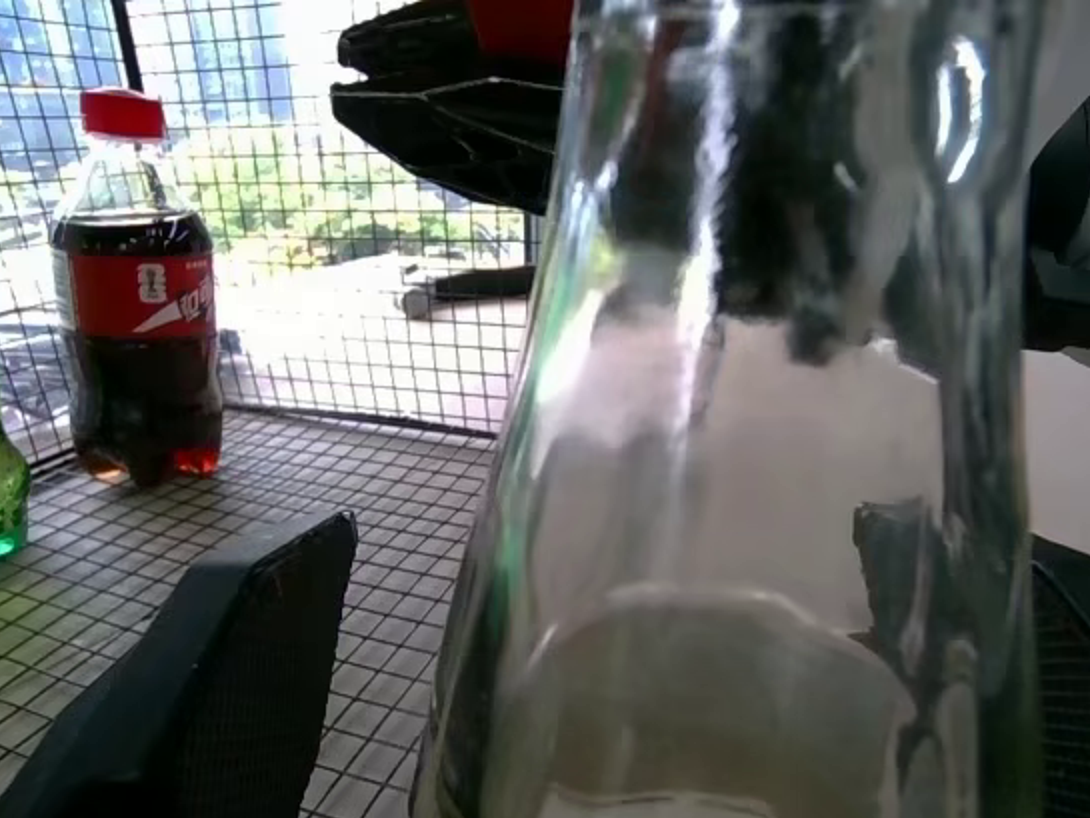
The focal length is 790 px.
Operator: quick q: the dark cola bottle or the bottle label, which is smaller in real life?
Robot: the bottle label
Operator: Should the dark cola bottle be slid right or left to be centred horizontally, assuming the camera doesn't move?
Robot: right
Operator: i want the bottle label near (143, 299) where the dark cola bottle near (129, 239) is. how far left/right, up/down and forward/back in camera terms?
Robot: 3 mm left, 23 mm up and 6 mm back
